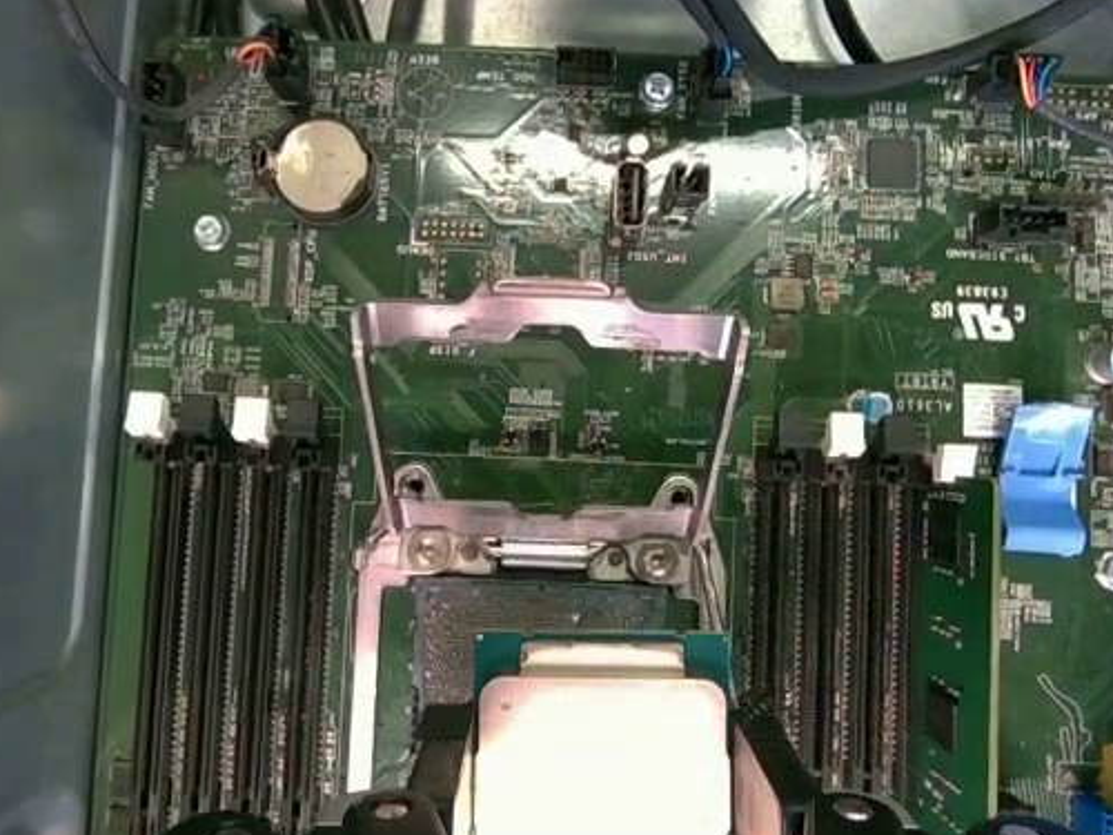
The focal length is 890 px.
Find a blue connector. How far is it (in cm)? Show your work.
Position in the image: (1040, 466)
Edge pixels: (1039, 552), (1049, 403)
Size in pixels = sqrt((1049 - 1039)^2 + (552 - 403)^2) = 149 px
True size ≈ 3.0 cm
Depth = focal length * true size / size in pixels = 890 * 3.0 / 149 = 17.9 cm
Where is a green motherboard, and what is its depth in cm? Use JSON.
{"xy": [922, 257], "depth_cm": 19.0}
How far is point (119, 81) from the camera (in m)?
0.168
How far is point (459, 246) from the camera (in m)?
0.189
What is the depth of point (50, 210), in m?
0.161
